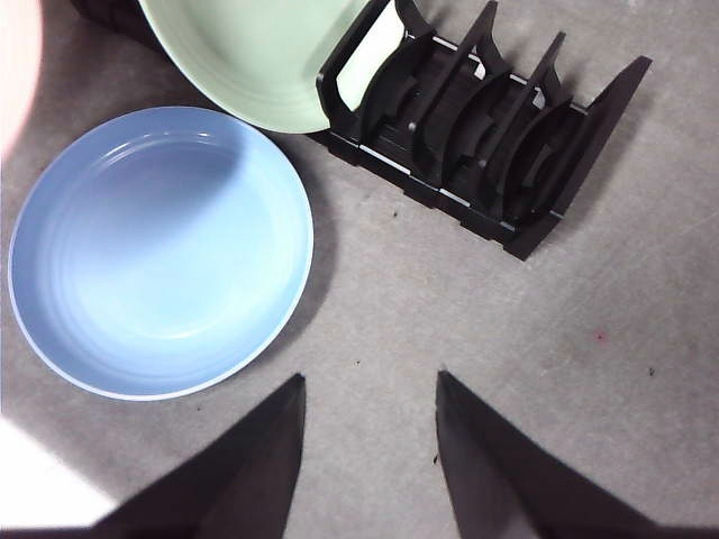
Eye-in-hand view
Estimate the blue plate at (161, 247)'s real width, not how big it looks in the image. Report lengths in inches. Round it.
8
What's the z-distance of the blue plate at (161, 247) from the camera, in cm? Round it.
35
